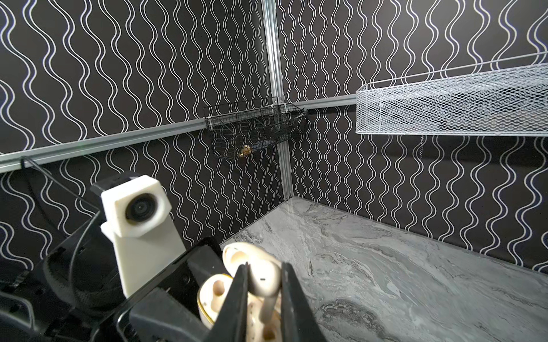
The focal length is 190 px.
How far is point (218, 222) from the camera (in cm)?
72.3
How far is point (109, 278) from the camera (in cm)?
18.3
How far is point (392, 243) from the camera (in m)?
0.553
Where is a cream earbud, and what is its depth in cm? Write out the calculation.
Location: (265, 272)
Edge pixels: (264, 260), (264, 323)
Span in the image = 323 − 260 = 63 px
Real span ≈ 3.0 cm
Depth = focal length × real span ÷ span in the image = 190 × 3.0 ÷ 63 = 9.0 cm
